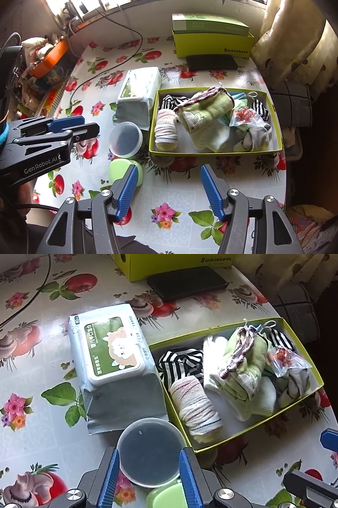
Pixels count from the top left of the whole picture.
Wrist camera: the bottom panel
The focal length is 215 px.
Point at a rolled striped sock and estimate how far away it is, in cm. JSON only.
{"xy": [196, 407], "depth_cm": 24.1}
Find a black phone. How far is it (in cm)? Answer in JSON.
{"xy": [187, 283], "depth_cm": 37.8}
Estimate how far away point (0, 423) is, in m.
0.261
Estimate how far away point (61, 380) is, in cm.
29.1
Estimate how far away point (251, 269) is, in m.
0.428
